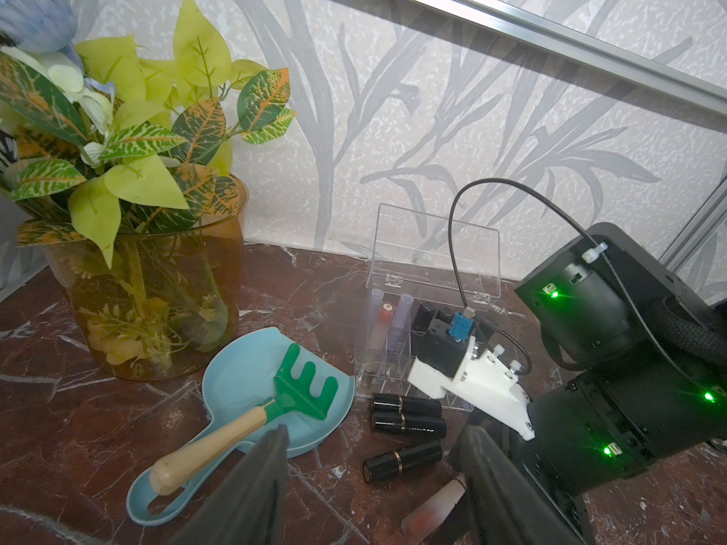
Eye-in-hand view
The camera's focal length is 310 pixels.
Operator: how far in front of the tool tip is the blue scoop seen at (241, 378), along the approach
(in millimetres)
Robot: roughly 183 millimetres
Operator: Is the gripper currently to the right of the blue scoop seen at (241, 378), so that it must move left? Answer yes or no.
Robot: yes
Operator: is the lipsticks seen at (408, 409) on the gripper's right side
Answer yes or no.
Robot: yes
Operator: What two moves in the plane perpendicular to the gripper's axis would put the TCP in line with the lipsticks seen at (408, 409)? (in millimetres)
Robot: right: 39 millimetres, then down: 187 millimetres
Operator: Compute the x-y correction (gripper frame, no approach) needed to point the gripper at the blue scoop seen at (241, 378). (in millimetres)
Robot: left: 142 millimetres, then down: 157 millimetres
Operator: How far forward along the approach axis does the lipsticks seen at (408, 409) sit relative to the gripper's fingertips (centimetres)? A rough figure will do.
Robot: roughly 17 centimetres
